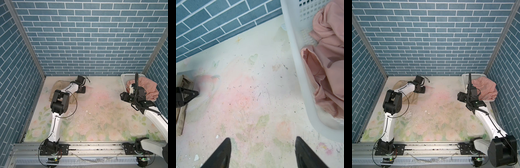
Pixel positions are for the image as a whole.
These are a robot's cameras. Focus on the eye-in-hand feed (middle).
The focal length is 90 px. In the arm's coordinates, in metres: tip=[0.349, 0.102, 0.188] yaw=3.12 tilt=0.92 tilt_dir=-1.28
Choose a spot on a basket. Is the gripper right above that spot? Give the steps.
Basket: pixel (291, 43)
Where the gripper would land: (285, 133)
Gap right in the picture ≈ 0.047 m
Gap up in the picture ≈ 0.160 m
Picture right, in the arm's axes = (cos(yaw), sin(yaw)) = (cos(3.12), sin(3.12)) = (-1.000, 0.022)
Picture up, in the arm's axes = (-sin(yaw), cos(yaw)) = (-0.022, -1.000)
Move = gap right × picture right + gap up × picture up = 0.047 × (-1.000, 0.022) + 0.160 × (-0.022, -1.000) = (-0.051, -0.159) m
Goal = tip + move = (0.349, 0.102) + (-0.051, -0.159) = (0.298, -0.057) m
Distance to move = √((-0.051)² + (-0.159)²) = 0.167 m
Lined up (within 0.02 m)? 0.167 ≥ 0.02, so no
